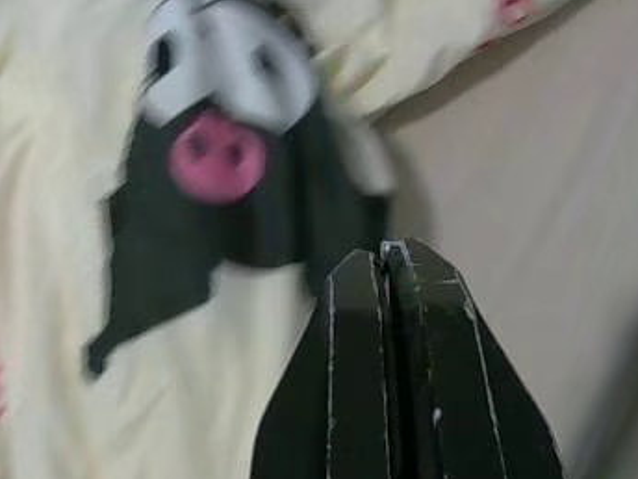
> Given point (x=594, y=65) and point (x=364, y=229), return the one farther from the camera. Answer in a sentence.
The more distant is point (x=594, y=65).
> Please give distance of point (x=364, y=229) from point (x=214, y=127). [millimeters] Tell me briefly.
Just about 80 millimetres.
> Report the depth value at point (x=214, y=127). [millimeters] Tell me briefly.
Looks like 329 millimetres.
